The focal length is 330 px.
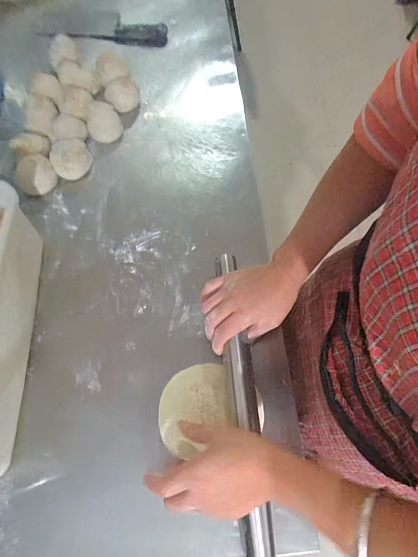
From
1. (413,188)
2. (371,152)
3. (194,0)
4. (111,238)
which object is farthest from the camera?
(194,0)

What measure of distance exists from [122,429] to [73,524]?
4.36 inches

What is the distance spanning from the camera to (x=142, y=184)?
0.553 m

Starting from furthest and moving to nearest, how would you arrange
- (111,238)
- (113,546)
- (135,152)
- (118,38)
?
(118,38)
(135,152)
(111,238)
(113,546)

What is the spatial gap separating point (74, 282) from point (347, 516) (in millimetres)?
427

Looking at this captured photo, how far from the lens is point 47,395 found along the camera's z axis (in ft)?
1.424

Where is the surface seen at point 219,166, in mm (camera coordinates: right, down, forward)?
(18, -196, 578)

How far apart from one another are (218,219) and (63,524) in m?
0.463

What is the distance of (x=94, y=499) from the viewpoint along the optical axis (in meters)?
0.399

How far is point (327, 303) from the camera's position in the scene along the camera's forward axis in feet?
1.321

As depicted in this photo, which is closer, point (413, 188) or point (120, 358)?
point (413, 188)

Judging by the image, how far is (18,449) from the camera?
411mm

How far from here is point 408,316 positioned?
175mm

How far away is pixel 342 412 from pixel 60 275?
415 mm

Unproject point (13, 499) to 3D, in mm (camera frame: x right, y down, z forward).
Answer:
(-231, 261, 392)

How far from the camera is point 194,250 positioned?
51.7cm

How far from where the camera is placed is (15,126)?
0.625m

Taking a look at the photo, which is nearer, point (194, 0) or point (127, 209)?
point (127, 209)

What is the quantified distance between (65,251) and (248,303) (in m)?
0.297

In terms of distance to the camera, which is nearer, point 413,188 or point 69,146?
point 413,188

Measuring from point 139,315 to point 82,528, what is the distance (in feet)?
0.845

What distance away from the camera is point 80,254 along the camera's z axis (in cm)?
50.8

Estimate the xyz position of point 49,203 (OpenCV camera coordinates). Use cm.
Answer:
(-26.4, -12.3, 54.6)
